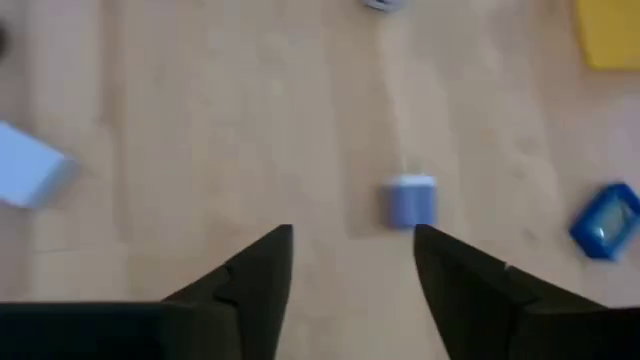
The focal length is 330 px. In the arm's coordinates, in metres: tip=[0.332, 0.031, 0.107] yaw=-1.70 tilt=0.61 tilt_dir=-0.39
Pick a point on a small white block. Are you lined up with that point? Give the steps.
Small white block: at (36, 166)
Going straight down, the gripper lands at: (308, 244)
Gap right in the picture ≈ -0.155 m
Gap up in the picture ≈ 0.040 m
Picture right, in the arm's axes = (cos(yaw), sin(yaw)) = (cos(-1.70), sin(-1.70)) = (-0.129, -0.992)
Picture up, in the arm's axes = (-sin(yaw), cos(yaw)) = (0.992, -0.129)
Move = gap right × picture right + gap up × picture up = -0.155 × (-0.129, -0.992) + 0.040 × (0.992, -0.129) = (0.060, 0.149) m
Goal = tip + move = (0.332, 0.031) + (0.060, 0.149) = (0.392, 0.180) m
Distance to move = √(0.060² + 0.149²) = 0.161 m
Lined up (within 0.02 m)? 0.161 ≥ 0.02, so no
